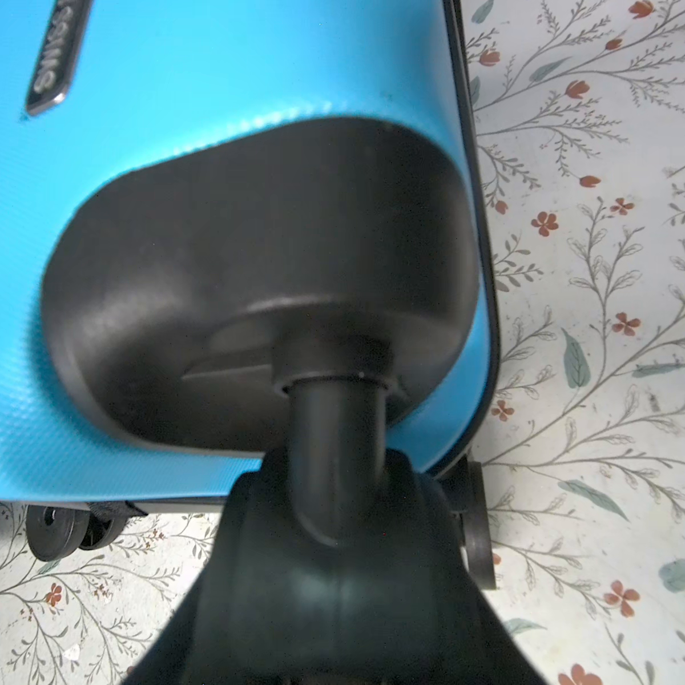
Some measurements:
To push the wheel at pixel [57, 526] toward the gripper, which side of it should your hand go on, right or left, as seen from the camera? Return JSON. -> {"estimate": "left"}
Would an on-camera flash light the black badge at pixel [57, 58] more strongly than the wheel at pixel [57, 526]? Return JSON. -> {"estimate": "yes"}
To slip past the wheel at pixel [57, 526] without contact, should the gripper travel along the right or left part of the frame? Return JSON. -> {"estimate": "right"}
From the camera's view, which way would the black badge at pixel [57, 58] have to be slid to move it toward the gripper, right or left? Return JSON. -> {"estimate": "right"}
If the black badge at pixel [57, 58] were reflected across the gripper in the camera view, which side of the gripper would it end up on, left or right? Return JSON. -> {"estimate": "right"}
